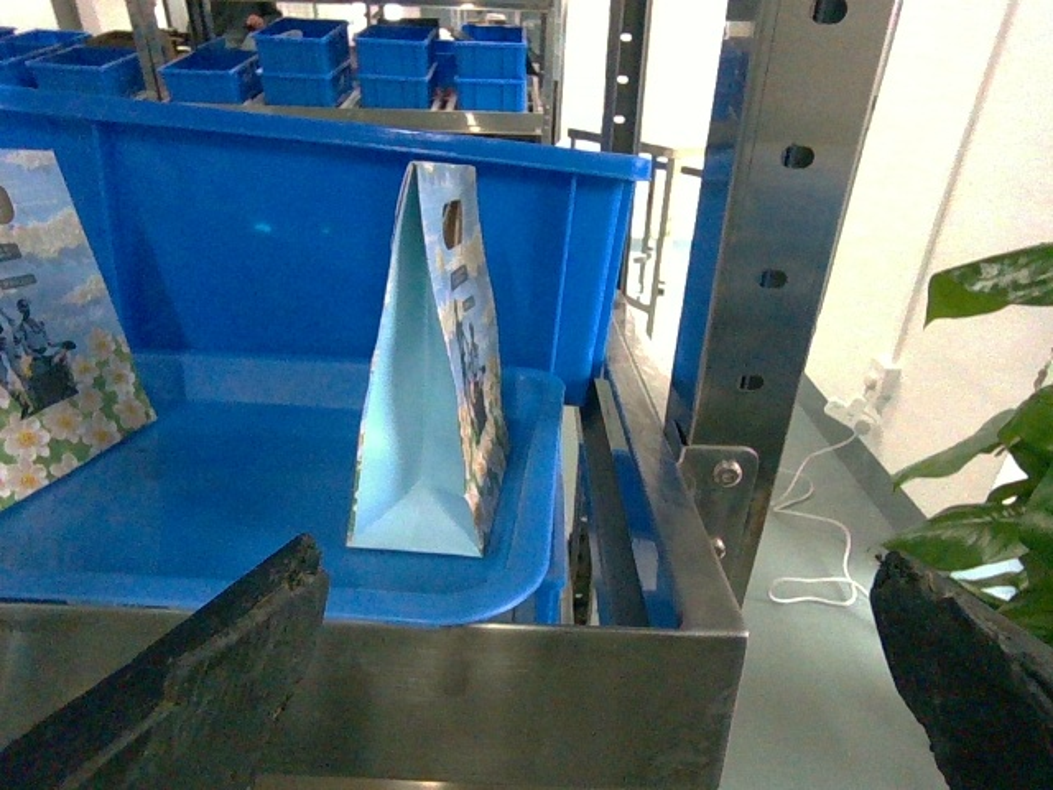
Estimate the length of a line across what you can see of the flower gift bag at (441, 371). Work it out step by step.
True size: about 17.4 cm
Opposite edges: (421, 551), (464, 166)
Apparent size = sqrt((464 - 421)^2 + (551 - 166)^2) = 387 px
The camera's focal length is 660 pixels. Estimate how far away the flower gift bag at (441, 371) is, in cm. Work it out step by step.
Distance from the camera = focal length * true size / apparent size = 660 * 17.4 / 387 = 29.7 cm
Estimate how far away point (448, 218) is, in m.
0.273
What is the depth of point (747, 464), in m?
0.328
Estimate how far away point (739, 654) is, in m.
0.206
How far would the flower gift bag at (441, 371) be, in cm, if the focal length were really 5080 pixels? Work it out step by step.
Distance from the camera = focal length * true size / apparent size = 5080 * 17.4 / 387 = 228.4 cm
